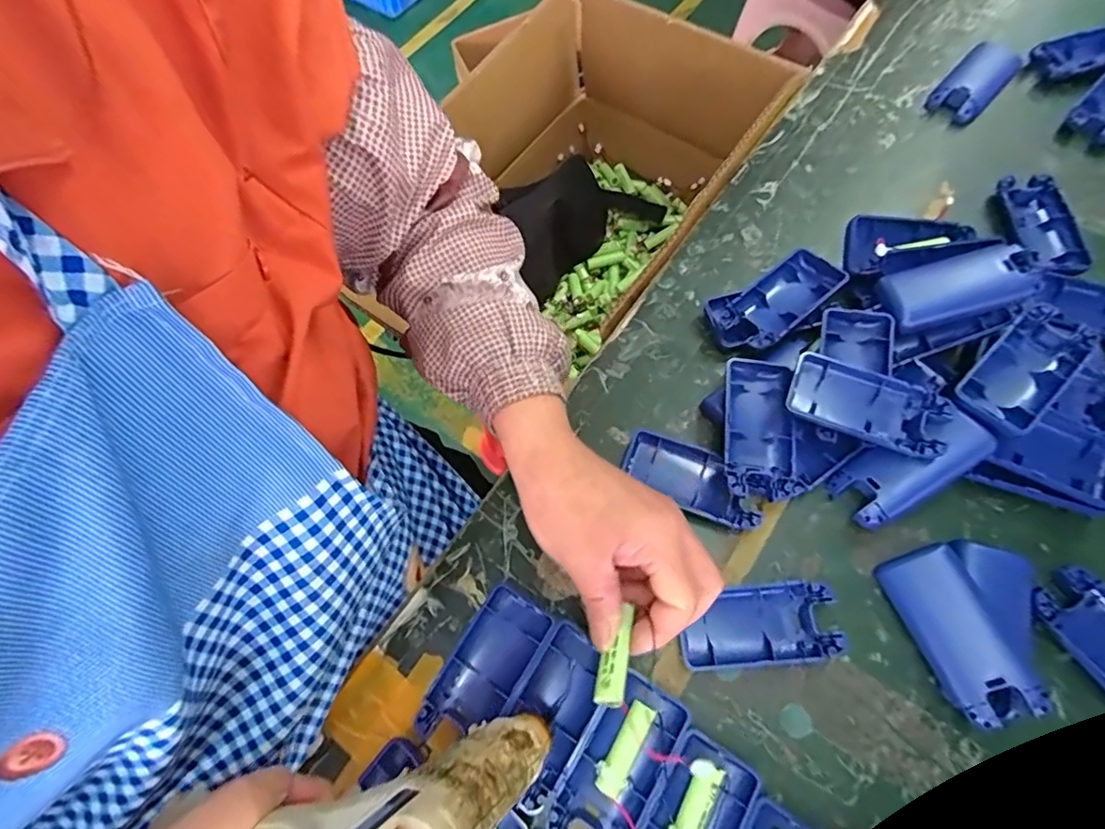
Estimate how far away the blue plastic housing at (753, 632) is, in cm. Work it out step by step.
Opposite edges: (679, 647), (844, 634)
Physical span: about 9.9 cm
Span in the image = sqrt((844 - 679)^2 + (647 - 634)^2) = 166 px
Focal length: about 540 px
Depth = focal length * physical span / span in the image = 540 * 9.9 / 166 = 32.2 cm
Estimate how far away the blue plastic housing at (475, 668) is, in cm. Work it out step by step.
Opposite edges: (512, 586), (420, 736)
Physical span: about 10.6 cm
Span in the image = sqrt((512 - 420)^2 + (736 - 586)^2) = 176 px
Depth = focal length * physical span / span in the image = 540 * 10.6 / 176 = 32.5 cm
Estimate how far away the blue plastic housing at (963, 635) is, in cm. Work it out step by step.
Opposite edges: (937, 543), (1041, 716)
Physical span: about 11.4 cm
Span in the image = sqrt((1041 - 937)^2 + (716 - 543)^2) = 202 px
Depth = focal length * physical span / span in the image = 540 * 11.4 / 202 = 30.5 cm
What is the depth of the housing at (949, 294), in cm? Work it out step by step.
Opposite edges: (884, 308), (1036, 264)
Physical span: about 10.6 cm
Span in the image = sqrt((1036 - 884)^2 + (308 - 264)^2) = 158 px
Depth = focal length * physical span / span in the image = 540 * 10.6 / 158 = 36.2 cm
